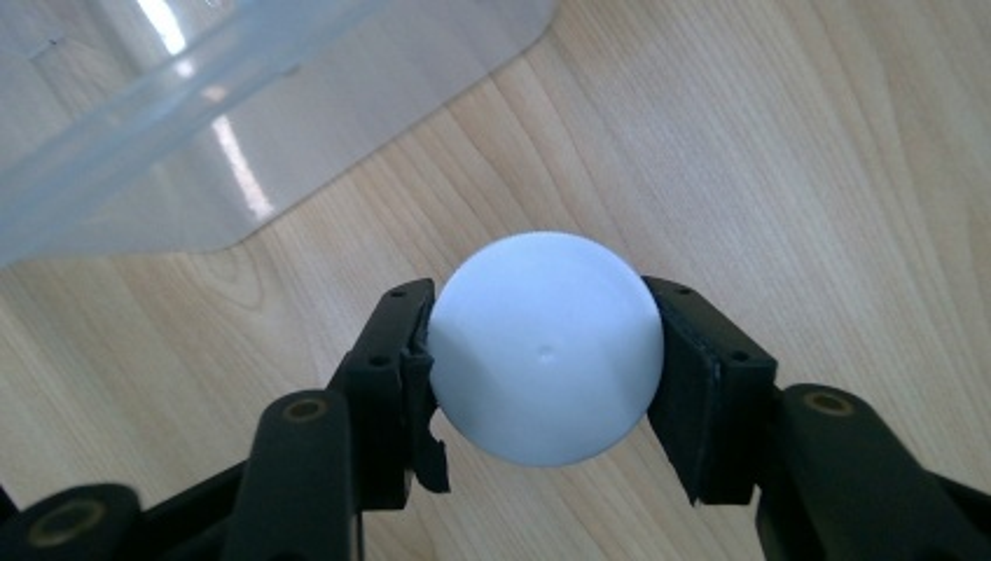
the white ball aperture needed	3.9 centimeters
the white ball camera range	8.4 centimeters
